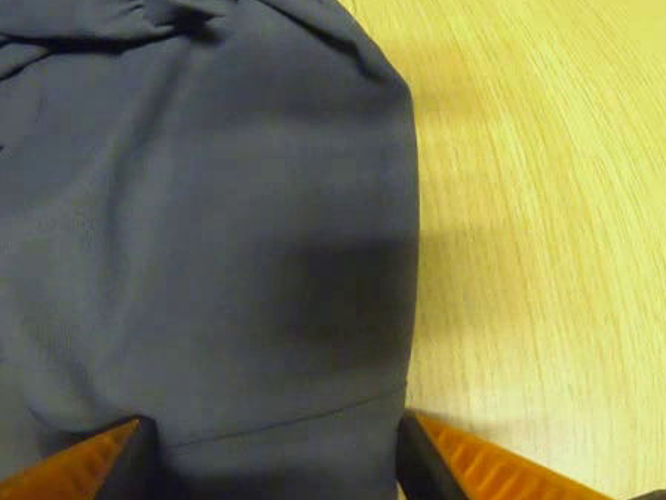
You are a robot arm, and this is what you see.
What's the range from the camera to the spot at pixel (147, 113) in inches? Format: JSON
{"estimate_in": 7.4}

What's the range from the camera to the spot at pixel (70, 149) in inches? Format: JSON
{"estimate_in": 7.3}

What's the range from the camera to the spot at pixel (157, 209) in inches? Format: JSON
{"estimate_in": 6.6}

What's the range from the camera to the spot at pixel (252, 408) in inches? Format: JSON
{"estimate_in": 5.5}

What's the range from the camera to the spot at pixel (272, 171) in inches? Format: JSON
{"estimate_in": 6.8}

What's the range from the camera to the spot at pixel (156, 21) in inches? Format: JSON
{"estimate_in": 8.0}

